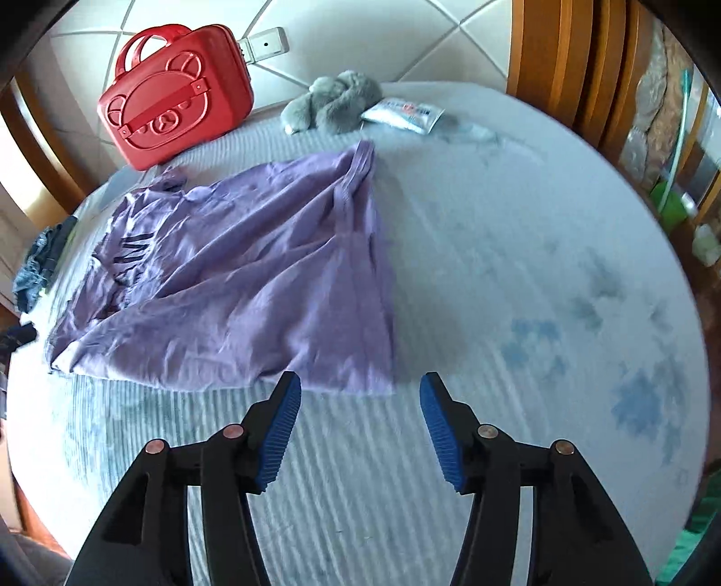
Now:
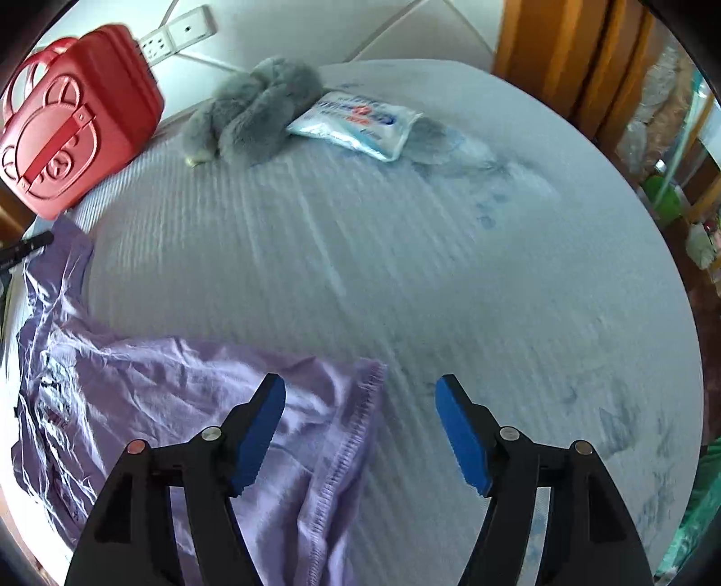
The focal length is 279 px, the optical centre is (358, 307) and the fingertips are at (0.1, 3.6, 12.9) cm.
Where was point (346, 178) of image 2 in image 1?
[399, 141]
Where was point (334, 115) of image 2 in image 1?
[391, 109]
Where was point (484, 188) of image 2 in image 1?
[484, 149]
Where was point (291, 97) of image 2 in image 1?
[363, 97]
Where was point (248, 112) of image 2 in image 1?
[337, 102]
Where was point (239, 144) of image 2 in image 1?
[331, 119]
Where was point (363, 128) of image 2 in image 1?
[410, 116]
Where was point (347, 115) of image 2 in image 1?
[400, 109]
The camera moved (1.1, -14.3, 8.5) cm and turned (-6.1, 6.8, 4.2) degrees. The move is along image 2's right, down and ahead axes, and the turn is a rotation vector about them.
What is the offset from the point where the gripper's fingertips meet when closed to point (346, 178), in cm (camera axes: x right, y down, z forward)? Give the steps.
In image 1: (399, 141)
Lens distortion: too large to triangulate
Depth by eye ≈ 19.8 cm
Right of the camera ≈ -0.9 cm
Down from the camera ≈ -9.9 cm
Offset = (right, down, depth) - fingertips = (-0.9, -9.9, 19.8) - (0.1, 3.6, 12.9) = (-1.0, -13.5, 6.9) cm
Would the fingertips close on that exact spot? no
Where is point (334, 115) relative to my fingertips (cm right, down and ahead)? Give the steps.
In image 1: (391, 109)
Lens distortion: too large to triangulate
Depth by eye ≈ 19.9 cm
Right of the camera ≈ -2.1 cm
Down from the camera ≈ -16.6 cm
Offset = (right, down, depth) - fingertips = (-2.1, -16.6, 19.9) - (0.1, 3.6, 12.9) = (-2.2, -20.2, 7.0) cm
Would the fingertips close on that exact spot? no
